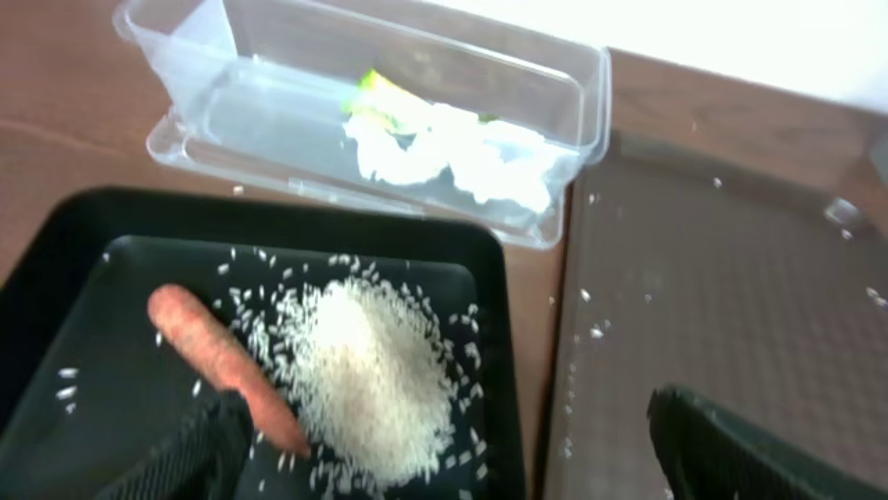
**Question:** Check whether the carrot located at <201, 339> lies right of the TCP. Write 1 for yes and 0 for no.
**Answer:** 0

**Question:** How far off are the gripper fingertips from the black tray located at <75, 324> in mm? Answer in a sentence.
**Answer:** The fingertips are 273 millimetres from the black tray located at <75, 324>.

**Question:** find the forward offset of the carrot from the fingertips along the approach axis
I need it in mm. Tell me briefly.
**Answer:** It's 124 millimetres.

